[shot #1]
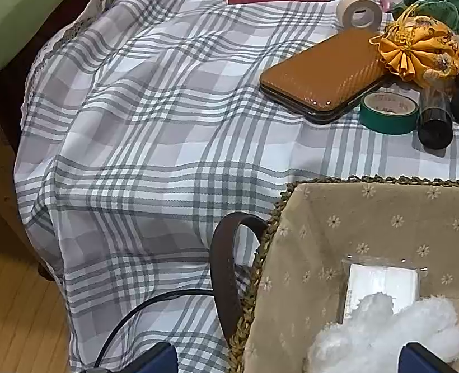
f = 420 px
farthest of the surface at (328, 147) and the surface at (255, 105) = surface at (255, 105)
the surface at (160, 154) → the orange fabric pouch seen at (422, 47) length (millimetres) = 243
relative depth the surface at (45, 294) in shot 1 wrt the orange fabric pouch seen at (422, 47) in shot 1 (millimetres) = 620
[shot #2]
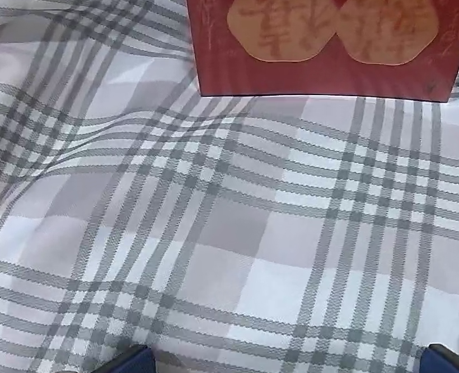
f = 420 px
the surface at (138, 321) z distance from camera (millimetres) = 147
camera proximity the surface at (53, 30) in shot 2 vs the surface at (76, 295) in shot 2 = surface at (76, 295) in shot 2
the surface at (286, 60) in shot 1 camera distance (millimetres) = 370
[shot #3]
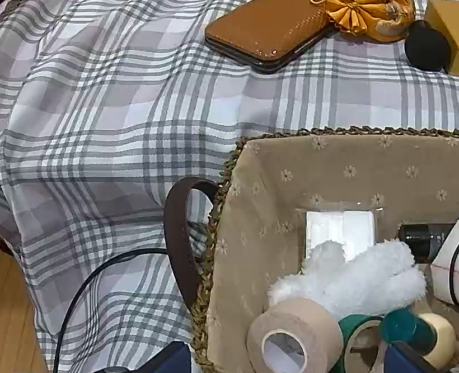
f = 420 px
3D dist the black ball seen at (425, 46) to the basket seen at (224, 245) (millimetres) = 232
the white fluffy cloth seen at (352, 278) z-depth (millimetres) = 241
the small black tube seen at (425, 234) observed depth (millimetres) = 281
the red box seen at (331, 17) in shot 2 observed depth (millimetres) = 176
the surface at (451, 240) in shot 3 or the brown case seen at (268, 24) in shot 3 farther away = brown case seen at (268, 24) in shot 3
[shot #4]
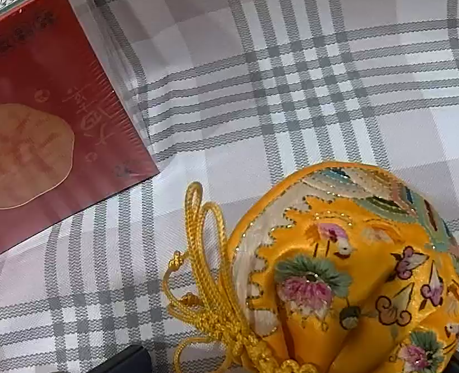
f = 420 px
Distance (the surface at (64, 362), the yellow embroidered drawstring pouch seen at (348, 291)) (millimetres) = 112
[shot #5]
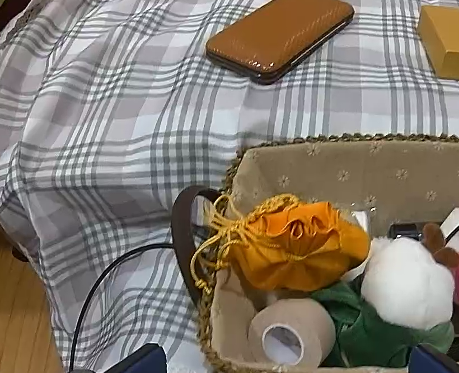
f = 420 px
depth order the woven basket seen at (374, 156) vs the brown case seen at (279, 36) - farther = brown case
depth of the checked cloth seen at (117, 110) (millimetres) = 365
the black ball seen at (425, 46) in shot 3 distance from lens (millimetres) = 303
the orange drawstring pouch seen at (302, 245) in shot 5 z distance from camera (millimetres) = 204
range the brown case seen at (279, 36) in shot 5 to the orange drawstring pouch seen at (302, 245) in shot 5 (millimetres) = 231
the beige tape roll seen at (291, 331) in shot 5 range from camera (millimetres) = 225
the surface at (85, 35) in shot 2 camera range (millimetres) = 221
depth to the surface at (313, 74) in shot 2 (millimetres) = 201
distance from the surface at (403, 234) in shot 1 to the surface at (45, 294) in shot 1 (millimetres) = 917
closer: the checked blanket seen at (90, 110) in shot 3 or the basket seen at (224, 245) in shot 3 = basket
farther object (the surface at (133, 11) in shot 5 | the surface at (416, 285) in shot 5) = surface at (133, 11) in shot 5
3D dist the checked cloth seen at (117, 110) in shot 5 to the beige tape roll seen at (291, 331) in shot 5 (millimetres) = 247
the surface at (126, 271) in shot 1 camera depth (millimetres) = 358
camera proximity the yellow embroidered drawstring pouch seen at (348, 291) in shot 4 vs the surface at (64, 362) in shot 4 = yellow embroidered drawstring pouch seen at (348, 291) in shot 4
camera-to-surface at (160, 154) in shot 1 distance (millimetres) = 343
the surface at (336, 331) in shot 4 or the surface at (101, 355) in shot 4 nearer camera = surface at (336, 331) in shot 4
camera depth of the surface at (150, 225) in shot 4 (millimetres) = 159
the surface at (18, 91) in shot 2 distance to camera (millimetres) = 198
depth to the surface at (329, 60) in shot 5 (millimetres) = 358
